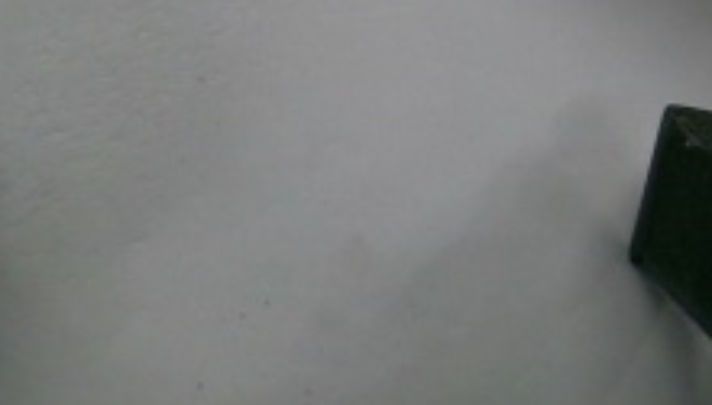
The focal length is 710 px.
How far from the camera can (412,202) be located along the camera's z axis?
10.3cm

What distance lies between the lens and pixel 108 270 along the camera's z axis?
0.305 feet

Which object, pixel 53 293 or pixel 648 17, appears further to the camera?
pixel 648 17

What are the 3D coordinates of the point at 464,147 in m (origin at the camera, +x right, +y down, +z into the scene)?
(0.016, -0.008, 0.107)

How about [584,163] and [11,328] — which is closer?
[11,328]

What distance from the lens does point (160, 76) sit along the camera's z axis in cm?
10.4

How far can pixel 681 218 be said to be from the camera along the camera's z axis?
84 millimetres

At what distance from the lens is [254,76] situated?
106 mm

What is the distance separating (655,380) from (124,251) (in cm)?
7.3

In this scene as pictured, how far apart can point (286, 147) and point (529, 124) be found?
3.7 centimetres

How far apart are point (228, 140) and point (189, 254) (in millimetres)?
18

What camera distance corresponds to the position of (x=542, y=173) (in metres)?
0.108

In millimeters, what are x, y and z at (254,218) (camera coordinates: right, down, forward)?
(-15, 2, 99)

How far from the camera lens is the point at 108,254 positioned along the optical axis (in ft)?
0.308

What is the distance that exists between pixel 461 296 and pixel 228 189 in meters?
0.035

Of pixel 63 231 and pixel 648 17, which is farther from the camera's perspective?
pixel 648 17

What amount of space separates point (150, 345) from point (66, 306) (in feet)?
0.041

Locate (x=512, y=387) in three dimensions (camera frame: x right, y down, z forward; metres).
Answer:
(0.020, 0.024, 0.096)

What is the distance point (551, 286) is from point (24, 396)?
0.235 feet

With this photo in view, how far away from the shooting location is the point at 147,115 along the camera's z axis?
0.102 m

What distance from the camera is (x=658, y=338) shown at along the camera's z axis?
10.2cm
